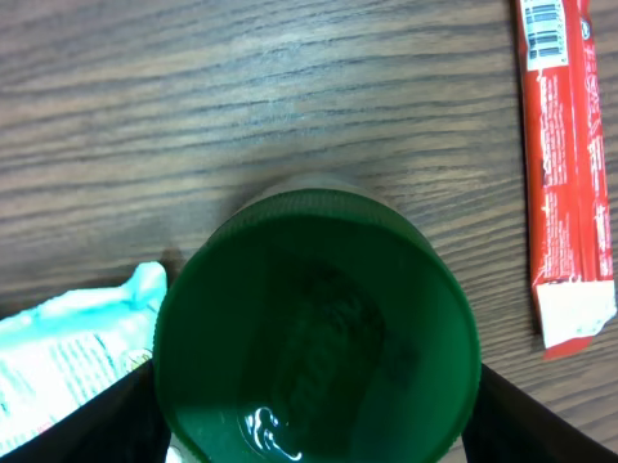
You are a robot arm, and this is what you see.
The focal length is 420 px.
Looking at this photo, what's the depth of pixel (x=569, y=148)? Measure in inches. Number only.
6.0
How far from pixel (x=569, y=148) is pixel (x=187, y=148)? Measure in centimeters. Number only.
14.2
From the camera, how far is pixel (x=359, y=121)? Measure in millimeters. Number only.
158
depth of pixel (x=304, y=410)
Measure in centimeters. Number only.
8.3
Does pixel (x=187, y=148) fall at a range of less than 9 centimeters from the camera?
No.
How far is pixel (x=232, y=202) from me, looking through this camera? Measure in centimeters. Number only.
16.1
